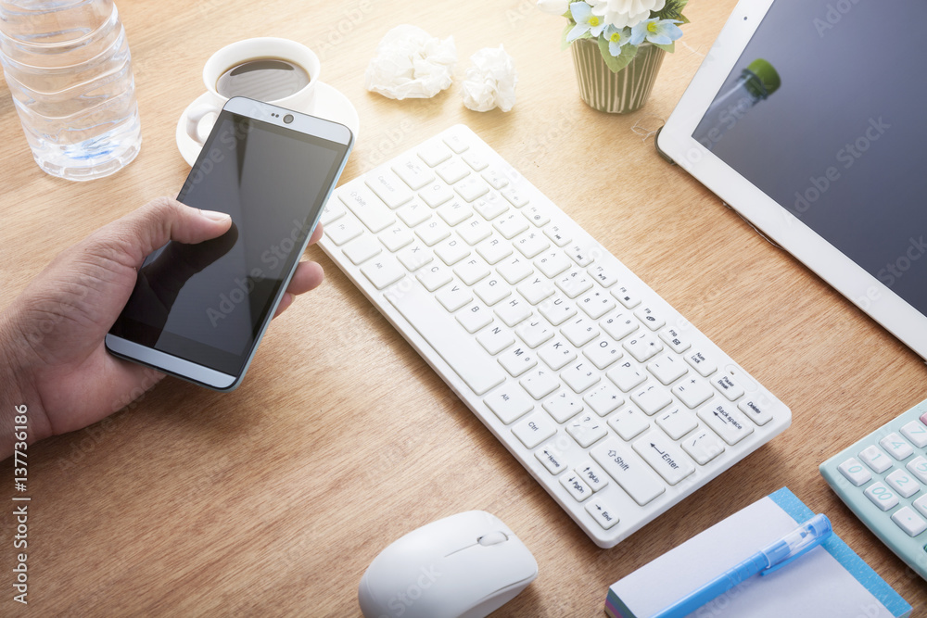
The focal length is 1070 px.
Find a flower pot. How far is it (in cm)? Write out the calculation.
Position in the image: (618, 82)
Opposite edges: (577, 73), (655, 81)
Size in the image = √((655 - 577)² + (81 - 73)²) = 78 px
Physical size ≈ 5.2 cm
Depth = focal length × physical size / size in the image = 1070 × 5.2 / 78 = 71.3 cm
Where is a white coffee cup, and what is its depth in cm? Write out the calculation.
Position in the image: (243, 56)
Opposite edges: (187, 112), (312, 51)
Size in the image = √((312 - 187)² + (112 - 51)²) = 139 px
Physical size ≈ 8.8 cm
Depth = focal length × physical size / size in the image = 1070 × 8.8 / 139 = 67.7 cm
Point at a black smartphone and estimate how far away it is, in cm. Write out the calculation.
Position in the image: (245, 261)
Opposite edges: (167, 372), (303, 114)
Size in the image = √((303 - 167)² + (372 - 114)²) = 292 px
Physical size ≈ 16.4 cm
Depth = focal length × physical size / size in the image = 1070 × 16.4 / 292 = 60.1 cm
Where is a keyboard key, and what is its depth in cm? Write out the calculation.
Position in the image: (447, 339)
Opposite edges: (387, 291), (493, 385)
Size in the image = √((493 - 387)² + (385 - 291)²) = 142 px
Physical size ≈ 7.9 cm
Depth = focal length × physical size / size in the image = 1070 × 7.9 / 142 = 59.5 cm
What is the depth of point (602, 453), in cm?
56.0
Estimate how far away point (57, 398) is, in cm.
56.1
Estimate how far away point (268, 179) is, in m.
0.62
